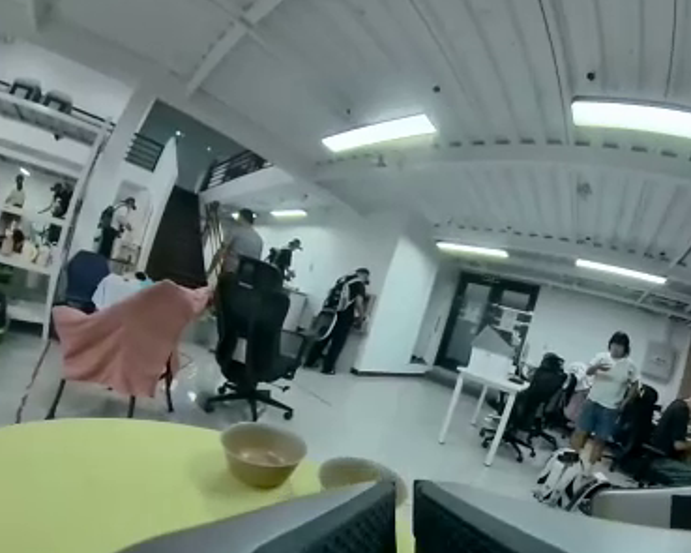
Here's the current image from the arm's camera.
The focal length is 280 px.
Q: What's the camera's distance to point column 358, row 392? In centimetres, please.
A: approximately 340 centimetres
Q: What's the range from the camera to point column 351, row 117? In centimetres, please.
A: approximately 307 centimetres
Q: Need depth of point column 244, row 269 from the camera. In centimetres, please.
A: approximately 176 centimetres
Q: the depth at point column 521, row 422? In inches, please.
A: approximately 86 inches
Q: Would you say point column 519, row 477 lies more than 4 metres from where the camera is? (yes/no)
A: no
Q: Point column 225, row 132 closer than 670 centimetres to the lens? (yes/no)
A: yes
